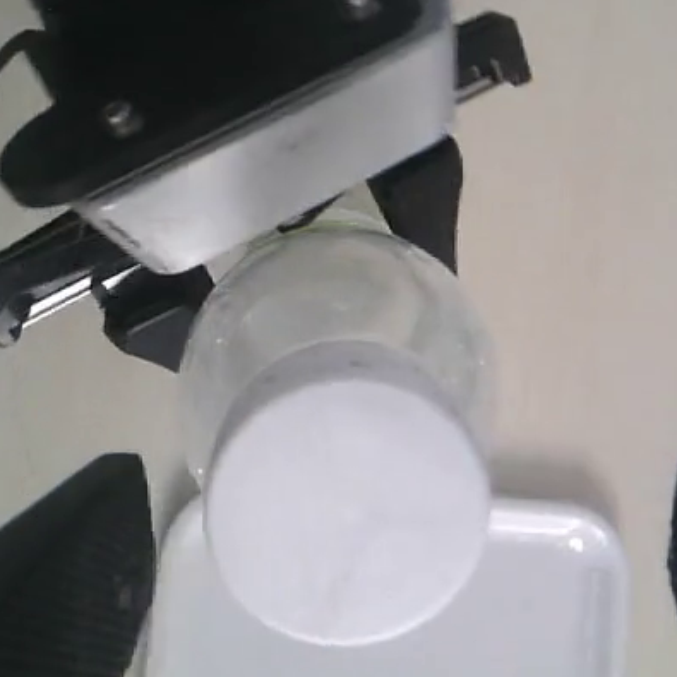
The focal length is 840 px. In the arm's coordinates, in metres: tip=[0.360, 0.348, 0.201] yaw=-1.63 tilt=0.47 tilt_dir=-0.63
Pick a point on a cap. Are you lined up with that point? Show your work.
Cap: at (343, 492)
Going straight down, the gripper lands at: (416, 513)
Gap right in the image ~ -0.012 m
Gap up in the image ~ 0.005 m
Image right, in the arm's axes = (cos(yaw), sin(yaw)) = (cos(-1.63), sin(-1.63)) = (-0.059, -0.998)
Image up, in the arm's axes = (-sin(yaw), cos(yaw)) = (0.998, -0.059)
Move = gap right * image right + gap up * image up = -0.012 * (-0.059, -0.998) + 0.005 * (0.998, -0.059) = (0.006, 0.012) m
Target = tip + move = (0.360, 0.348) + (0.006, 0.012) = (0.366, 0.360) m
Distance to move = sqrt(0.006**2 + 0.012**2) = 0.013 m
Lined up (within 0.02 m)? 0.013 < 0.02, so yes
